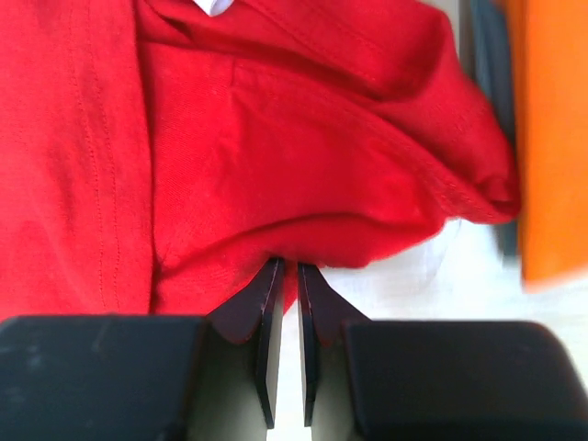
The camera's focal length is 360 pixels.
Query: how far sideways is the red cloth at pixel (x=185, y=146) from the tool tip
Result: Left by 36 millimetres
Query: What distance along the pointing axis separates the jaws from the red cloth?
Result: 19 millimetres
